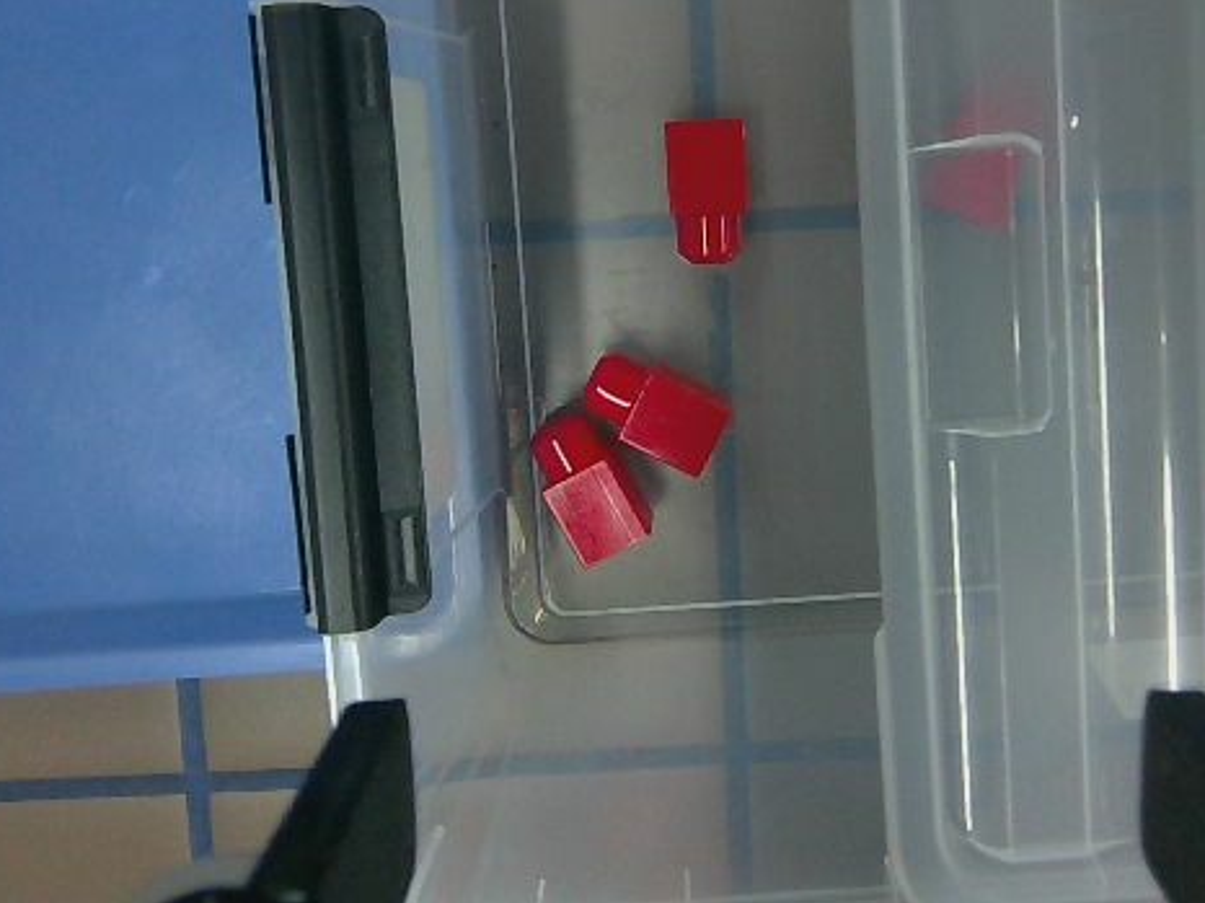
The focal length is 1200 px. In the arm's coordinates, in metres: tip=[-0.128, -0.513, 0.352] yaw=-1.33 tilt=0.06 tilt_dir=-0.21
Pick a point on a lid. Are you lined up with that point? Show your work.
Lid: pixel (68, 389)
Going straight down, the gripper lands at: (694, 387)
Error right in the picture ≈ -0.263 m
Error up in the picture ≈ 0.001 m
Picture right, in the arm's axes = (cos(yaw), sin(yaw)) = (cos(-1.33), sin(-1.33)) = (0.238, -0.971)
Picture up, in the arm's axes = (-sin(yaw), cos(yaw)) = (0.971, 0.238)
Move = error right · picture right + error up · picture up = -0.263 · (0.238, -0.971) + 0.001 · (0.971, 0.238) = (-0.062, 0.256) m
Goal = tip + move = (-0.128, -0.513) + (-0.062, 0.256) = (-0.190, -0.257) m
Distance to move = √((-0.062)² + 0.256²) = 0.263 m
Lined up (within 0.02 m)? 0.263 ≥ 0.02, so no
